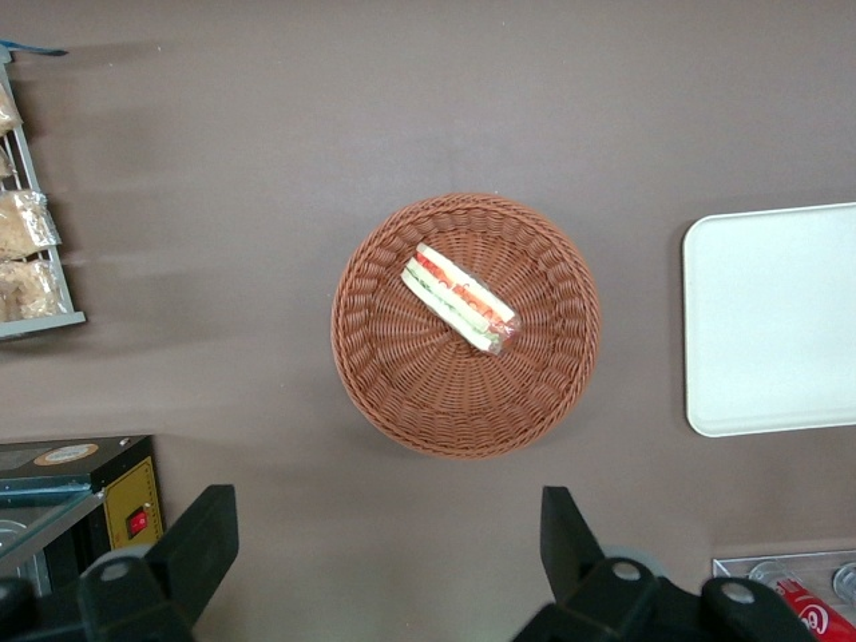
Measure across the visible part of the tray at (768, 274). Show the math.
Physical size ≈ 26.4 cm
Opposite edges: (768, 212), (773, 431)
Size in pixels = √((773 - 768)² + (431 - 212)²) = 219 px
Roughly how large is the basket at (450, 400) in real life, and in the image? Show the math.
Physical size ≈ 28.8 cm
Opposite edges: (332, 326), (598, 326)
Size in pixels = 598 - 332 = 266 px
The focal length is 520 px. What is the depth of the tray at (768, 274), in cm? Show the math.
Depth = focal length × physical size / size in pixels = 520 × 26.4 / 219 = 62.7 cm
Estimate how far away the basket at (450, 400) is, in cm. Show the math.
Depth = focal length × physical size / size in pixels = 520 × 28.8 / 266 = 56.3 cm
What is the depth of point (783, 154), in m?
0.588
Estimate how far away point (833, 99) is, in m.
0.579
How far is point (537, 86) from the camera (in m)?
0.580
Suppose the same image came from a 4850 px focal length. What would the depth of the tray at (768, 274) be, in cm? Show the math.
Depth = focal length × physical size / size in pixels = 4850 × 26.4 / 219 = 584.7 cm
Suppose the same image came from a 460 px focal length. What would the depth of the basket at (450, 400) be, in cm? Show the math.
Depth = focal length × physical size / size in pixels = 460 × 28.8 / 266 = 49.8 cm
